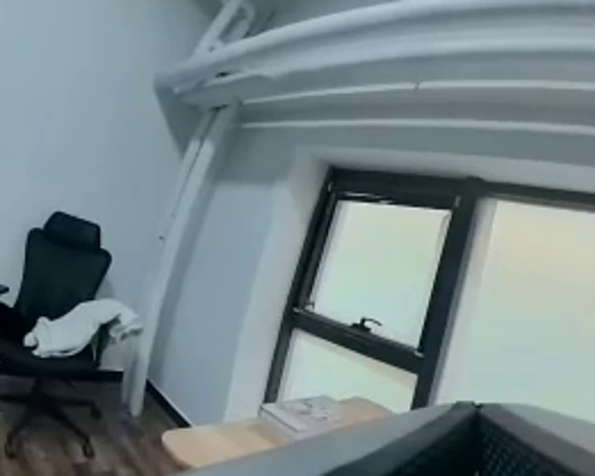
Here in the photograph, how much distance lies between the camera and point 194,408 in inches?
82.28

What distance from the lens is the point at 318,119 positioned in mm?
1945

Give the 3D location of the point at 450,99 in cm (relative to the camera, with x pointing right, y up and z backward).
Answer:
(59.4, 60.3, -130.0)

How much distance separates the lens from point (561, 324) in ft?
3.501

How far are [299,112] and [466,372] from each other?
1.672m

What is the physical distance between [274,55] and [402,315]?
133.9 cm

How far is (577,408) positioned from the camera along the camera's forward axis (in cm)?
94.0

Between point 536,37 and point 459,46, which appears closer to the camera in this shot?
point 536,37

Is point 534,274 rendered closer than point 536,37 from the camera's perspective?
No

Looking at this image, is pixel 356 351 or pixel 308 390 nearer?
pixel 356 351

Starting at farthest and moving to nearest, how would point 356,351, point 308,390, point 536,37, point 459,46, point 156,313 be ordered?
point 156,313
point 308,390
point 356,351
point 459,46
point 536,37

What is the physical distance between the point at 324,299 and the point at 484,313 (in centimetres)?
94.0

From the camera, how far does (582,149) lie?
2.913 ft

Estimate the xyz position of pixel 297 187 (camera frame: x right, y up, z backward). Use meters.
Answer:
(-0.005, 0.275, -2.000)

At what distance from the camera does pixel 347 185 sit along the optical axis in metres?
2.016

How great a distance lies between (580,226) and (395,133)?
944 mm

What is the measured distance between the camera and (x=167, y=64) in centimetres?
245.6

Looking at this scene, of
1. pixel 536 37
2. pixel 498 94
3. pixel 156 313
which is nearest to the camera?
pixel 536 37

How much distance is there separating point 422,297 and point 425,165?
2.094 ft

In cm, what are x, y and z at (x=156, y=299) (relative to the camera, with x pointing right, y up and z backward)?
(-86.7, -35.8, -225.1)

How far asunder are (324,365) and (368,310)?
39.9 cm

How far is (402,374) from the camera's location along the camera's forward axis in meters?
1.526

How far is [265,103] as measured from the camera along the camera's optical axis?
220.6 centimetres
